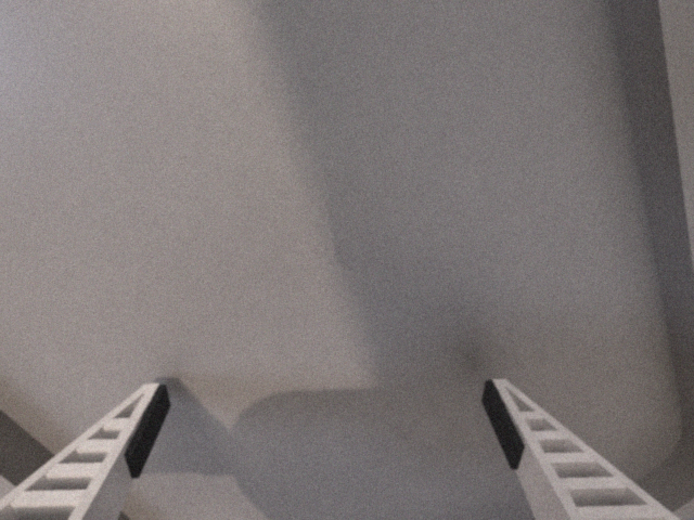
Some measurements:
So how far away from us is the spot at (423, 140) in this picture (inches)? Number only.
3.4
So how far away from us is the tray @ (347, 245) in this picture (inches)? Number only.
3.7
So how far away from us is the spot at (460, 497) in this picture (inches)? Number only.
5.3
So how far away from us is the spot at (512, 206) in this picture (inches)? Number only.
3.7
